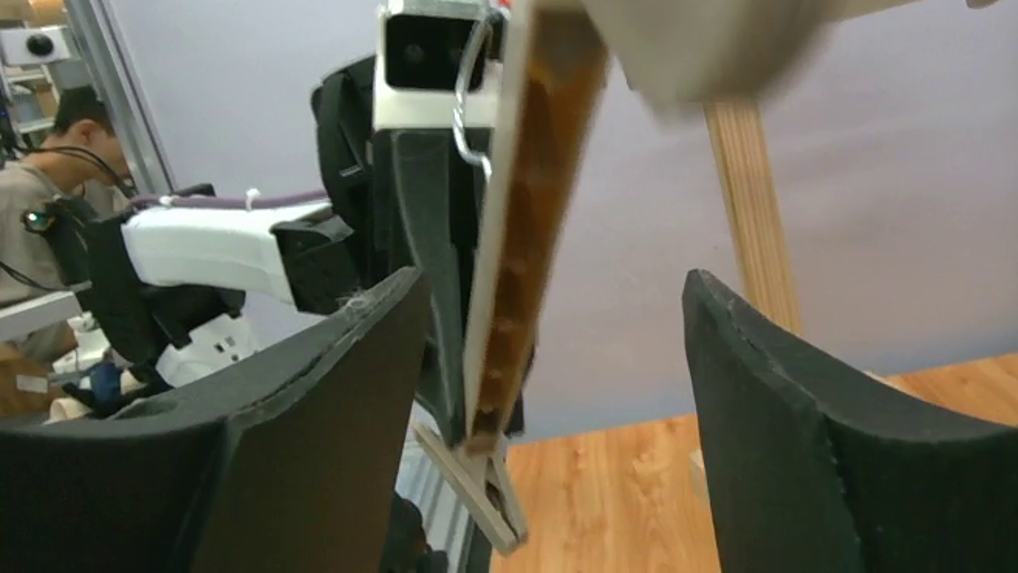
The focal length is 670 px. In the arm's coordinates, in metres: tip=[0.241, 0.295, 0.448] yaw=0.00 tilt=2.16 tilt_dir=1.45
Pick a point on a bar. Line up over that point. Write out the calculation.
Bar: at (536, 185)
Spot straight below the gripper: (556, 285)
Offset right in the picture ≈ 0.000 m
Offset up in the picture ≈ 0.002 m
Picture right, in the arm's axes = (cos(yaw), sin(yaw)) = (cos(0.00), sin(0.00)) = (1.000, 0.000)
Picture up, in the arm's axes = (-sin(yaw), cos(yaw)) = (0.000, 1.000)
Move = offset right × picture right + offset up × picture up = 0.000 × (1.000, 0.000) + 0.002 × (0.000, 1.000) = (0.000, 0.002) m
Target = tip + move = (0.241, 0.295) + (0.000, 0.002) = (0.241, 0.297) m
Distance to move = √(0.000² + 0.002²) = 0.002 m
Lined up already (within 0.02 m)? 0.002 < 0.02, so yes
